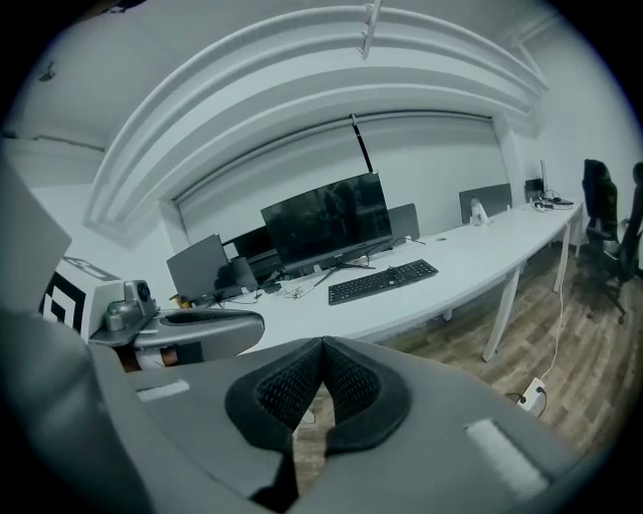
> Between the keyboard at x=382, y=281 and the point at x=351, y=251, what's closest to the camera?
keyboard at x=382, y=281
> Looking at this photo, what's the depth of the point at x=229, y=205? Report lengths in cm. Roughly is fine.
115
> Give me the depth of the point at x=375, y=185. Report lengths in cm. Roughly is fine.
70
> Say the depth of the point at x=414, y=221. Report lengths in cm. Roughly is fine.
89
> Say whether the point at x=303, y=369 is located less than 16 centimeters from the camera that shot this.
Yes
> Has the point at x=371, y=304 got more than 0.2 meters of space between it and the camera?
Yes
